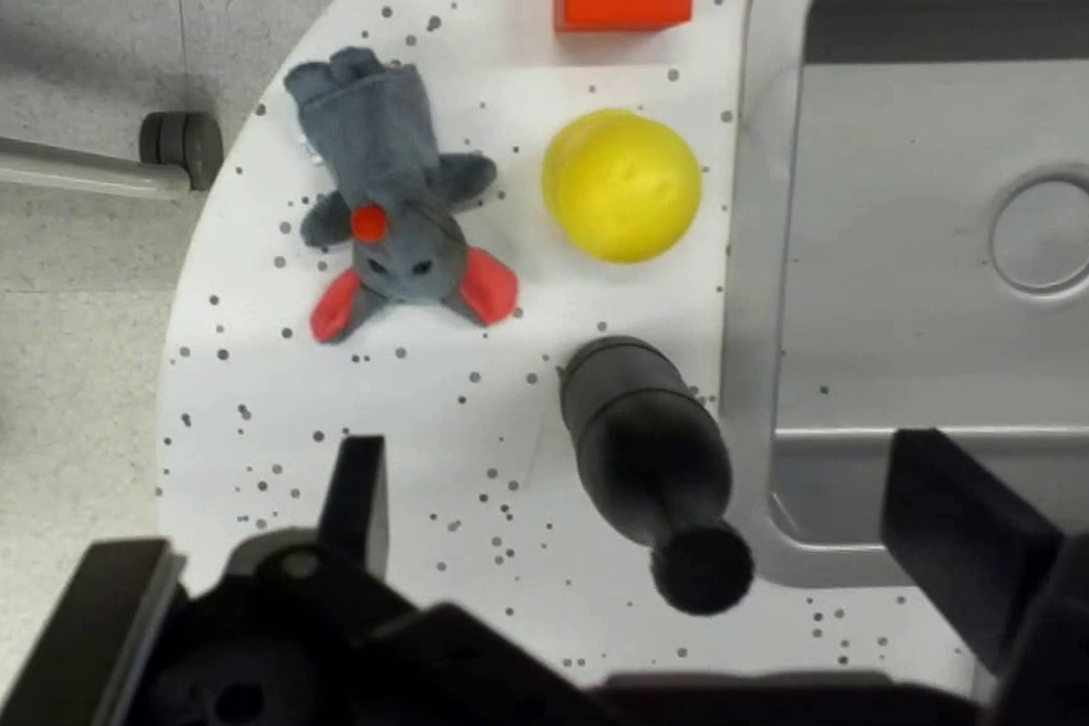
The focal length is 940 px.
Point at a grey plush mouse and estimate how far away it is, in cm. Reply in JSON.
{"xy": [406, 183], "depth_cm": 21.5}
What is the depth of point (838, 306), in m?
0.319
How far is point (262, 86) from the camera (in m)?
0.759
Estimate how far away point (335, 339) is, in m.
0.241
